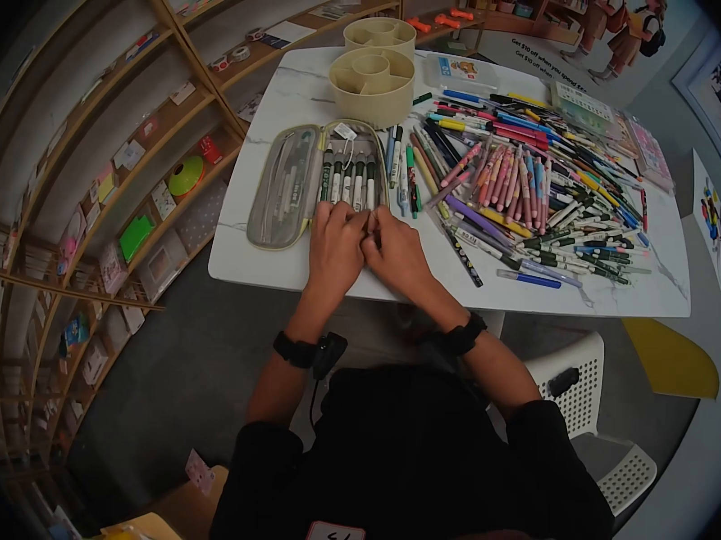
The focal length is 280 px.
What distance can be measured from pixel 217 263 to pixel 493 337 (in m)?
0.433

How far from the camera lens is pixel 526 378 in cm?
29.5

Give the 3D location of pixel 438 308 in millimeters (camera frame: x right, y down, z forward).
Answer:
(95, 47, 328)

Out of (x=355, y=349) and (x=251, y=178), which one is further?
(x=355, y=349)

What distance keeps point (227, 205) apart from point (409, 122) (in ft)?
1.184

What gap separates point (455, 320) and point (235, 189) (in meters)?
0.417

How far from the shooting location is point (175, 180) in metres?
0.856

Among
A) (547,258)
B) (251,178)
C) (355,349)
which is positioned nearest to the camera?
(547,258)

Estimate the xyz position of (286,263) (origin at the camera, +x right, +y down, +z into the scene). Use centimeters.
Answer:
(-11.3, -0.9, 41.1)

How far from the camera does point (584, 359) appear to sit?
1.988 ft

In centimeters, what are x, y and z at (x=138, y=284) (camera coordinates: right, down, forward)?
(-111.5, 7.4, 106.1)

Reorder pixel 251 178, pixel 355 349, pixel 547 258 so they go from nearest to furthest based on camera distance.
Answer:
pixel 547 258 → pixel 251 178 → pixel 355 349

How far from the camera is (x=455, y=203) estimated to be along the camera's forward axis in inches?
15.77

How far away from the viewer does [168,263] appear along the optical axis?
109.4 centimetres

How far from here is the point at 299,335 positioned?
340 millimetres

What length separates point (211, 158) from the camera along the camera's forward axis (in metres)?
0.849

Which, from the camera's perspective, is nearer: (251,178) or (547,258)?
(547,258)

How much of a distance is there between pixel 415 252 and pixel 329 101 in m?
0.378

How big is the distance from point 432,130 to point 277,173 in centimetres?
28.0

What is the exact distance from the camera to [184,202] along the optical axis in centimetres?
85.1

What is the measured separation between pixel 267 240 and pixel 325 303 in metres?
0.150

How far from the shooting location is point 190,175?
860 millimetres
